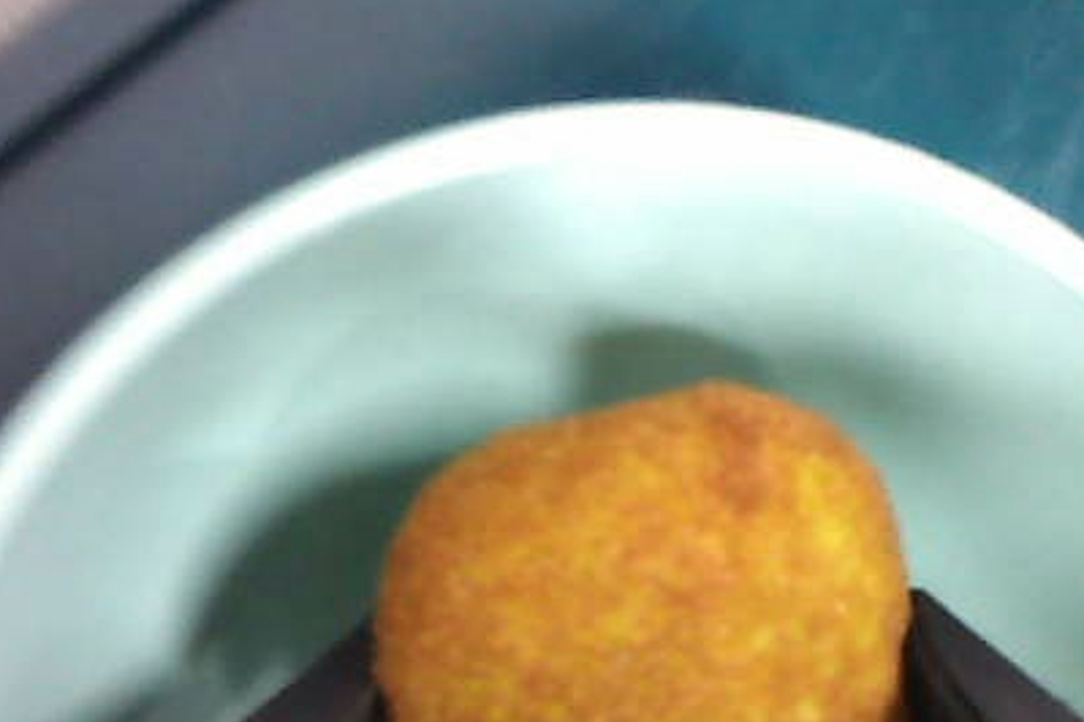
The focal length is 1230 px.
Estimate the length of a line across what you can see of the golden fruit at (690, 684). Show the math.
True size ≈ 4.3 cm
Opposite edges: (381, 684), (906, 684)
Size in the image = 906 - 381 = 525 px
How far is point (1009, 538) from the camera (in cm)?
13.4
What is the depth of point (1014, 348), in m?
0.118
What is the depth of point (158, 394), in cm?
11.4
